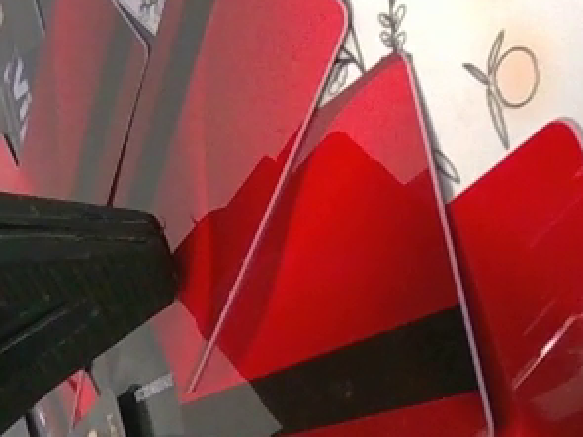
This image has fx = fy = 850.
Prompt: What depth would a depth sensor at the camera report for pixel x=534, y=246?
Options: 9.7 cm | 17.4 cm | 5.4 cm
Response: 9.7 cm

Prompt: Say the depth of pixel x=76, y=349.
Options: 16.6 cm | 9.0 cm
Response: 16.6 cm

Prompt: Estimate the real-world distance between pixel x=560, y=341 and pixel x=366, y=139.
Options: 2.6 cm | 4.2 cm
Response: 4.2 cm

